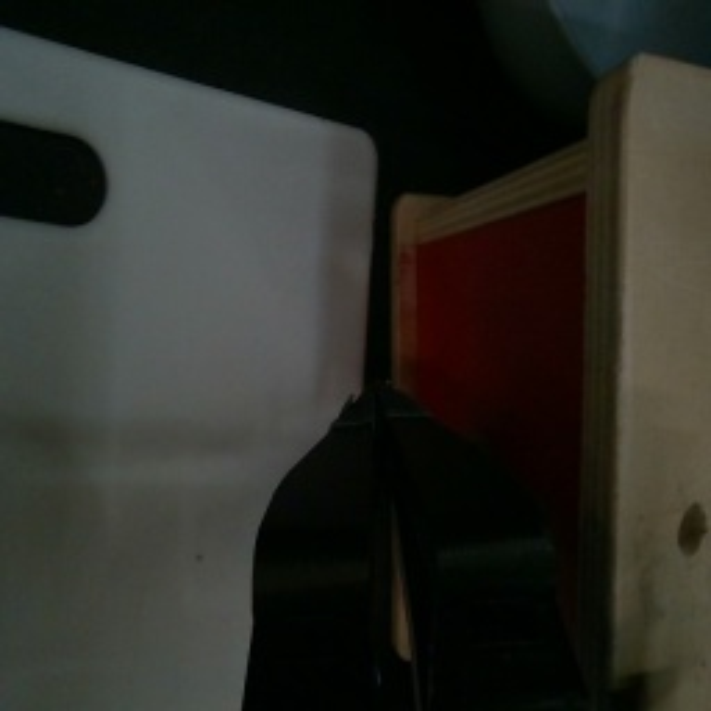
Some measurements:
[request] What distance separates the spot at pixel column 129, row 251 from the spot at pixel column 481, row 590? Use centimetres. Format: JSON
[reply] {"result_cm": 13.7}
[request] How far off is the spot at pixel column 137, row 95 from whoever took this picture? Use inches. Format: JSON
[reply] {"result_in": 5.9}
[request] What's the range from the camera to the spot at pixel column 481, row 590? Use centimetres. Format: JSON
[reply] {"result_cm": 7.1}
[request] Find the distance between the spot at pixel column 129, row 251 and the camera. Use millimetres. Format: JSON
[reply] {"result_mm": 149}
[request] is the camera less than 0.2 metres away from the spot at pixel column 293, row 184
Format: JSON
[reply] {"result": true}
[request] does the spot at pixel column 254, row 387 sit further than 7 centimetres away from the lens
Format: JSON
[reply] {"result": true}
